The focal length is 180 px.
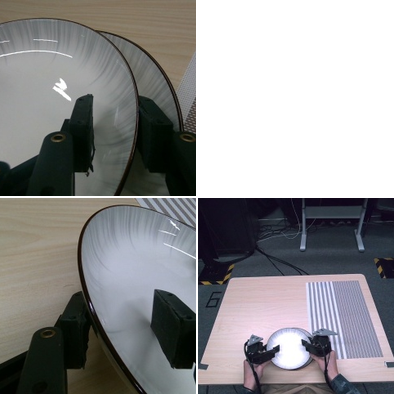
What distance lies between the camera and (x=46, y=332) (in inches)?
2.82

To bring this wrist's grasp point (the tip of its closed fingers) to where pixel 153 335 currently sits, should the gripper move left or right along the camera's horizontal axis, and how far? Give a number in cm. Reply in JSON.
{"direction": "right", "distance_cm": 2.2}

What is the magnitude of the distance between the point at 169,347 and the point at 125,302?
54 mm

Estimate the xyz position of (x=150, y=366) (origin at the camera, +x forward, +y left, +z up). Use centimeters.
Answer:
(9.9, -3.0, -4.0)

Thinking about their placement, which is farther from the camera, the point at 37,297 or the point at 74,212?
the point at 74,212

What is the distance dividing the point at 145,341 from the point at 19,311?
0.09 m

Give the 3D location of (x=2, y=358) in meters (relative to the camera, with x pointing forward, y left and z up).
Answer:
(0.115, 0.061, -0.040)

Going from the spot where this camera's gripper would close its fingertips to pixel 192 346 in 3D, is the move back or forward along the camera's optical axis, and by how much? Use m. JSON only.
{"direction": "back", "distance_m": 0.039}

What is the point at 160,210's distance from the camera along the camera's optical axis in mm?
270

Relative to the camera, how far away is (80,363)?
7.7 cm

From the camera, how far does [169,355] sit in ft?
0.27

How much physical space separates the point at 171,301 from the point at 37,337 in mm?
63

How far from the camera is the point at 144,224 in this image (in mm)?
173

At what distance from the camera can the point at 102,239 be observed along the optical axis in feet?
0.46

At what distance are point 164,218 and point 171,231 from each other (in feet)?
0.05

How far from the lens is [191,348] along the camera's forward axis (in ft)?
0.24

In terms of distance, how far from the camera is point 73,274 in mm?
164

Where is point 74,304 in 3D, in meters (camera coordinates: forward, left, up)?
(0.089, 0.012, -0.004)

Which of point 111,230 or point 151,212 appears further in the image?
point 151,212

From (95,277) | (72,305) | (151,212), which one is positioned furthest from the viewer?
(151,212)

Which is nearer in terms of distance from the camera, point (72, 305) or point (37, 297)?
point (72, 305)

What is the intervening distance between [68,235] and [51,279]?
5.9 cm

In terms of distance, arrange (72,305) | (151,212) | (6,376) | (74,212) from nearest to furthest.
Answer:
(6,376)
(72,305)
(151,212)
(74,212)

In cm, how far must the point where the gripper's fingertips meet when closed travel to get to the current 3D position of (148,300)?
4.6

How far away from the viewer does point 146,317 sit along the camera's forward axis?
0.428ft

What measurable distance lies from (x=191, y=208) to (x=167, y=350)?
1.067 feet

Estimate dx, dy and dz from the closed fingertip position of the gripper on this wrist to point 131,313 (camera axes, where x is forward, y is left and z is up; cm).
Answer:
(1.4, -0.8, -0.6)
